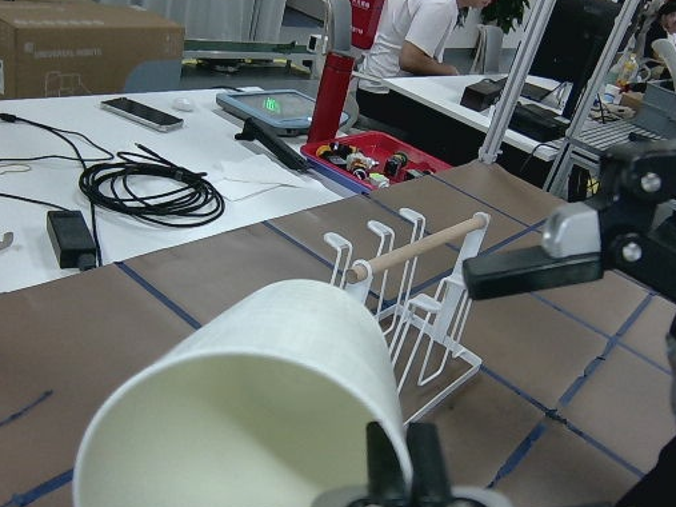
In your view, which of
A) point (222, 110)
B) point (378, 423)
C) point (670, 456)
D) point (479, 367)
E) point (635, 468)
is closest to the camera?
point (378, 423)

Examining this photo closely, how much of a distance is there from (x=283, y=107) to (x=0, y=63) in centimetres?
165.2

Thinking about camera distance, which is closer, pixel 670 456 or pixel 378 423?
pixel 378 423

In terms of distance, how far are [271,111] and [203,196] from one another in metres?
0.494

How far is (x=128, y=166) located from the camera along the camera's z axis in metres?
1.096

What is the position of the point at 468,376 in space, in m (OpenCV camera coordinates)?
(0.151, 0.143, 0.712)

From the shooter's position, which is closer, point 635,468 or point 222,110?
point 635,468

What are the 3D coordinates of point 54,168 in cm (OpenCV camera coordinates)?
(-47.7, -14.3, 105.5)

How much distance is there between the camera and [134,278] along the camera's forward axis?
0.722m

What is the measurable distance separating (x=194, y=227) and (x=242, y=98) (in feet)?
2.057

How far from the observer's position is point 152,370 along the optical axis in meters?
0.158

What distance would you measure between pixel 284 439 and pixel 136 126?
1199 mm

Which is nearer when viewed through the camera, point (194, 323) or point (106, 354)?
point (106, 354)

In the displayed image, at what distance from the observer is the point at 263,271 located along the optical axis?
79.9 centimetres

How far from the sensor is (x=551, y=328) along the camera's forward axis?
0.851 m

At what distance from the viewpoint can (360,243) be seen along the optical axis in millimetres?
930

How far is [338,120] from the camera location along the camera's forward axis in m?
1.402

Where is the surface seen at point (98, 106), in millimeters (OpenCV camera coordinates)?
(-512, -315, 1331)

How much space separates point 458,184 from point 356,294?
0.790 meters

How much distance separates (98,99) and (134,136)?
0.192m

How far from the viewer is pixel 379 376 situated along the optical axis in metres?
0.164

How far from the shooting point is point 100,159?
112.5 centimetres

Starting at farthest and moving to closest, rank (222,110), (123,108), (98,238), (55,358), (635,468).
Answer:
(222,110) → (123,108) → (98,238) → (635,468) → (55,358)
